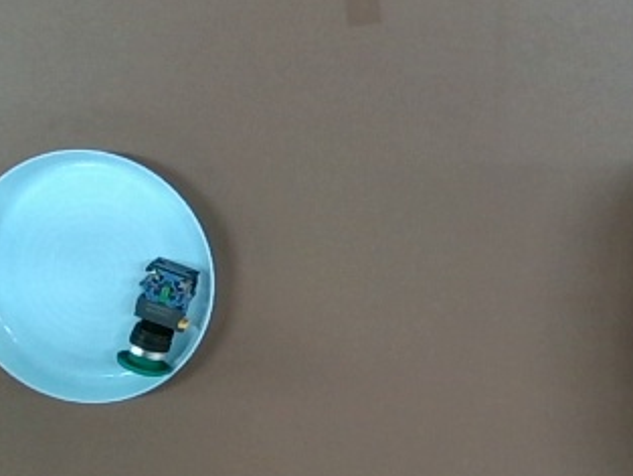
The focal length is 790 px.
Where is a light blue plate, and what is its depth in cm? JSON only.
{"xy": [63, 233], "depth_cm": 56.8}
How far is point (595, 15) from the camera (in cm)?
53.8
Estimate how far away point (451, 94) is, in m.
0.549
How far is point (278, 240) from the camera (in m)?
0.568
